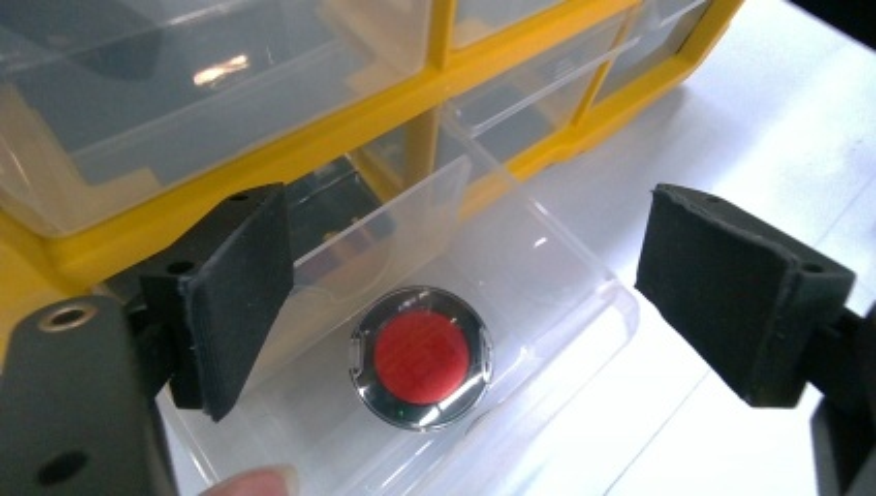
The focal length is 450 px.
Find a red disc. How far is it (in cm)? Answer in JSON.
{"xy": [420, 348], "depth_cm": 19.0}
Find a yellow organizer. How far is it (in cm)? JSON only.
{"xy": [418, 91], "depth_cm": 14.7}
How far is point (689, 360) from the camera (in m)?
0.238
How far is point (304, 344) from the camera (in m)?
0.216
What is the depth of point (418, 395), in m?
0.181
